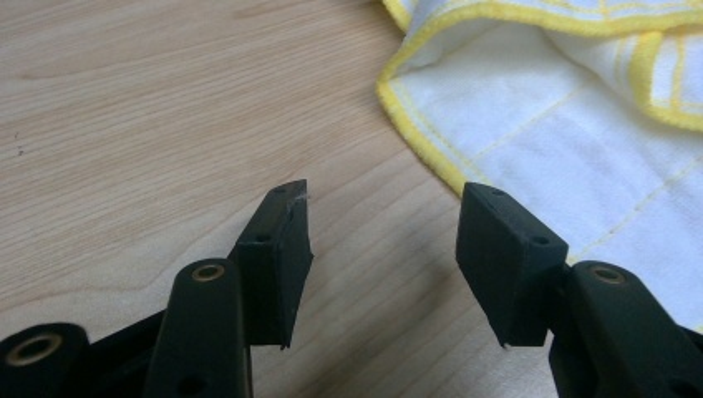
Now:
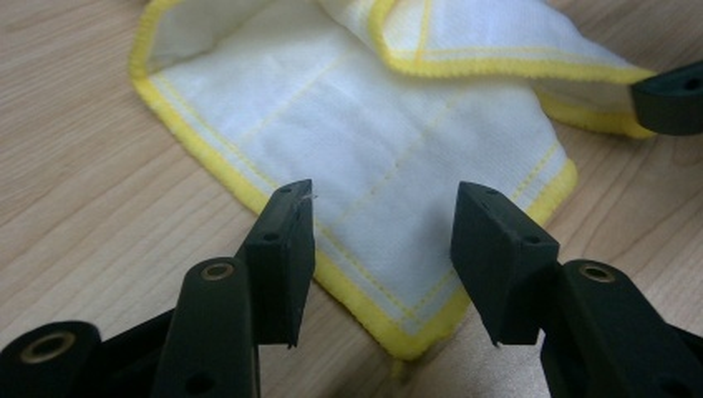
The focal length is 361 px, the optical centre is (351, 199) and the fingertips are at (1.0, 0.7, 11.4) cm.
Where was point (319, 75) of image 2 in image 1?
[552, 106]
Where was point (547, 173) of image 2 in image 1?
out of view
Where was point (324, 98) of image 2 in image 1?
[562, 131]
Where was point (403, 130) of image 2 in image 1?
[645, 175]
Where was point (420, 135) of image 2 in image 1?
[662, 183]
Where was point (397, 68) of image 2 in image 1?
[658, 116]
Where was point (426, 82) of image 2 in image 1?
[680, 132]
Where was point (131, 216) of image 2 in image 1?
[373, 212]
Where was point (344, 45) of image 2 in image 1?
[576, 81]
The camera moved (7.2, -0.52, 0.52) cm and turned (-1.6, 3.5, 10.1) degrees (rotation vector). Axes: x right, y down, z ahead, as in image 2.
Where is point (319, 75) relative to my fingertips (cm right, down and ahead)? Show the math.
Match in image 1: (552, 106)
Lens distortion: small
Without the rotation = (552, 106) rotated by (1.6, -3.5, -10.1) degrees = (506, 67)
Parallax in x = 506 - 319 = 187 px
Pixels from centre = 506 - 351 = 155 px
Depth = (focal length * move right - pixels from centre * move ahead) / parallax = (361 * 7.2 - 155 * 0.52) / 187 = (2599.2 - 80.6) / 187 = 2518.6 / 187 = 13.5 cm
Right of the camera = (x - centre x) * depth / focal length = (319 - 351) * 13.5 / 361 = -1.2 cm
Down from the camera = (y - centre y) * depth / focal length = (75 - 199) * 13.5 / 361 = -4.6 cm
Offset = (right, down, depth) - fingertips = (-1.2, -4.6, 13.5) - (1.0, 0.7, 11.4) = (-2.2, -5.3, 2.1) cm
Between the fingers? no
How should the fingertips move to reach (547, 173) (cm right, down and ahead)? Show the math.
Match in image 1: out of view, so can't triangulate
Depth ~ 11.3 cm
Right of the camera = (x - centre x) * depth / focal length = (547 - 351) * 11.3 / 361 = 6.1 cm
Down from the camera = (y - centre y) * depth / focal length = (173 - 199) * 11.3 / 361 = -0.8 cm
Offset = (right, down, depth) - fingertips = (6.1, -0.8, 11.3) - (1.0, 0.7, 11.4) = (5.1, -1.5, -0.1) cm
Between the fingers? no
